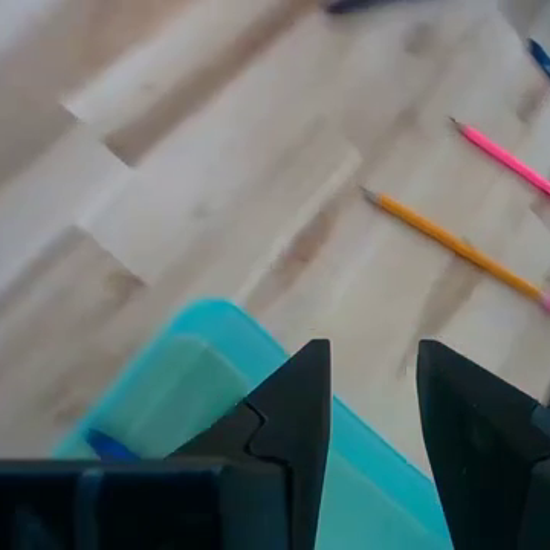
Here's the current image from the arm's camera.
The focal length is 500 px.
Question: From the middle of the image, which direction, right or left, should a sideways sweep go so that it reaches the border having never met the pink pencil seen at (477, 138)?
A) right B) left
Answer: B)

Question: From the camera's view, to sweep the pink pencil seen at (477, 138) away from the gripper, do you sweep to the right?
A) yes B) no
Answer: A)

